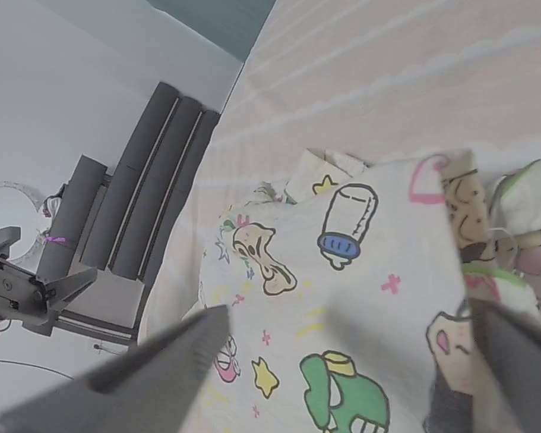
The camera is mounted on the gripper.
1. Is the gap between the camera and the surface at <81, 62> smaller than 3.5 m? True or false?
True.
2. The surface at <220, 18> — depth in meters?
Roughly 1.80 m.
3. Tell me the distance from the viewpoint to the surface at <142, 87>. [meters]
It's roughly 1.89 m from the lens.
